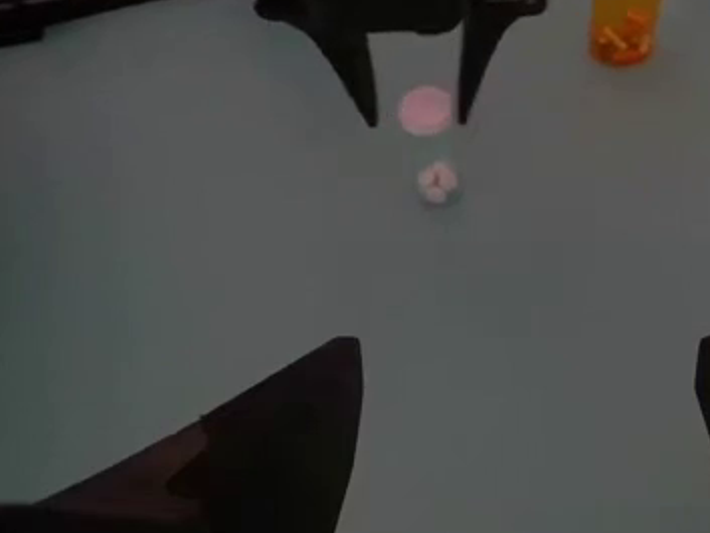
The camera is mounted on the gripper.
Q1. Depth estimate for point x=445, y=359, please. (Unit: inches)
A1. 11.5 in

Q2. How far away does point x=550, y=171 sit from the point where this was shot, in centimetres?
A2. 33.8 cm

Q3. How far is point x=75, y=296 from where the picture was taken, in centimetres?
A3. 36.2 cm

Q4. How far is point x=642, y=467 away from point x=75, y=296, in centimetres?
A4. 28.7 cm

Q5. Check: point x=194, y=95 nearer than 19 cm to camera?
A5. no

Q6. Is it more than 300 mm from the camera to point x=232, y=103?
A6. yes

